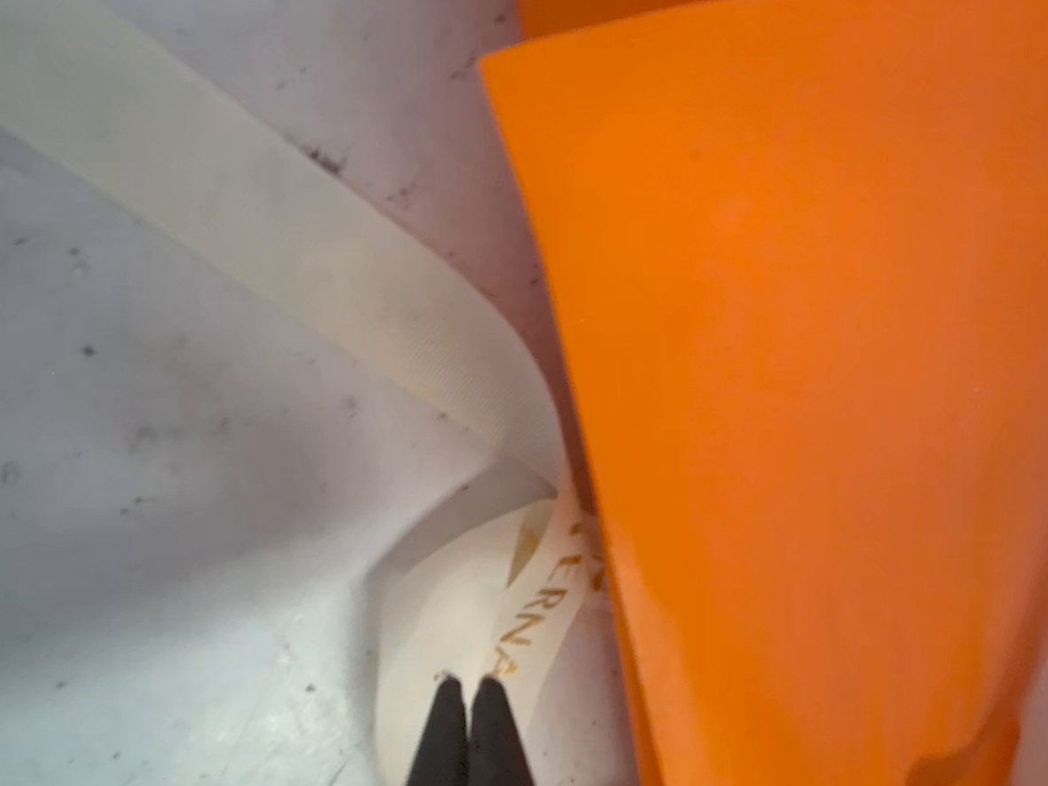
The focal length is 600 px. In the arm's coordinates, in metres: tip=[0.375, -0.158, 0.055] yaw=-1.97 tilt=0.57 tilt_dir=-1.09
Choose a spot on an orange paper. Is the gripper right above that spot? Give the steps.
Orange paper: at (877, 188)
Going straight down, the gripper lands at: (400, 621)
Gap right in the picture ≈ 0.081 m
Gap up in the picture ≈ 0.084 m
Picture right, in the arm's axes = (cos(yaw), sin(yaw)) = (cos(-1.97), sin(-1.97)) = (-0.389, -0.921)
Picture up, in the arm's axes = (-sin(yaw), cos(yaw)) = (0.921, -0.389)
Move = gap right × picture right + gap up × picture up = 0.081 × (-0.389, -0.921) + 0.084 × (0.921, -0.389) = (0.046, -0.107) m
Target = tip + move = (0.375, -0.158) + (0.046, -0.107) = (0.421, -0.265) m
Distance to move = √(0.046² + (-0.107)²) = 0.116 m
Lined up (within 0.02 m)? 0.116 ≥ 0.02, so no
